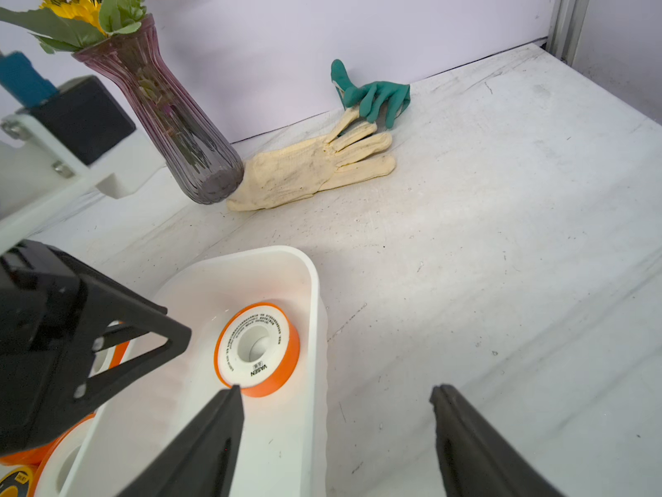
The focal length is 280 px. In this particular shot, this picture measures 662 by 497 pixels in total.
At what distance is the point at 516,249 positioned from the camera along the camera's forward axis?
253 millimetres

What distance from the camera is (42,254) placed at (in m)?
0.141

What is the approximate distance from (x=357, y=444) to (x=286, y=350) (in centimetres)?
8.3

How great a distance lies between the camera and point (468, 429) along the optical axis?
0.241ft

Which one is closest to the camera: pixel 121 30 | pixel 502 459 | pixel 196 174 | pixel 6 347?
pixel 502 459

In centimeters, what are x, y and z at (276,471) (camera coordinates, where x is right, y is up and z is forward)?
(-3.9, -15.0, 20.4)

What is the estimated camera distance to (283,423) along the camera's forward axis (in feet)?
0.728

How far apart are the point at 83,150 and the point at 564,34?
62.1 cm

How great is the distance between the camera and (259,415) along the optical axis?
0.758ft

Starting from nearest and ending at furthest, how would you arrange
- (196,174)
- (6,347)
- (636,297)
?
(6,347) < (636,297) < (196,174)

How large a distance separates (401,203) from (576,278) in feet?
0.559

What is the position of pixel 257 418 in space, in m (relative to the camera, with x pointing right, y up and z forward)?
(-0.060, -0.129, 0.230)

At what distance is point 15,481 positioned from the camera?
245 millimetres

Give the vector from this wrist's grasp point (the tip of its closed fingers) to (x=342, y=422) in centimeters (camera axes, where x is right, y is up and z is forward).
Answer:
(0.8, -7.3, 11.6)

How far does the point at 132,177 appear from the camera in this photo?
0.137 m

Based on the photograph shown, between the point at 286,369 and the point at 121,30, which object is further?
the point at 121,30

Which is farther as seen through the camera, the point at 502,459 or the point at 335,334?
the point at 335,334

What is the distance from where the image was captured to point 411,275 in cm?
26.9

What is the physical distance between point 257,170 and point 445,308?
0.345 meters

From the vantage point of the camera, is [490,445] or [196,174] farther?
[196,174]

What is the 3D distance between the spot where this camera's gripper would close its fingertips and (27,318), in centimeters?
11.2

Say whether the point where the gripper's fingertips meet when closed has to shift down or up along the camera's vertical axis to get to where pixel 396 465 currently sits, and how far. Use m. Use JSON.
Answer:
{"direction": "down", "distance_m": 0.086}

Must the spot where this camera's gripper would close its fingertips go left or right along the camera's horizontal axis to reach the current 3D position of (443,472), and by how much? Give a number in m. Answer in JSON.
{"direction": "right", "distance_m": 0.035}

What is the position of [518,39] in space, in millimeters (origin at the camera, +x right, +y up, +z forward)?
(309, 321, 450)

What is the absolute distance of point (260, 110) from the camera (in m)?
0.506

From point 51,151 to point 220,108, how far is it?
44.1 centimetres

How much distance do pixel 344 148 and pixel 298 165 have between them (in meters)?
0.077
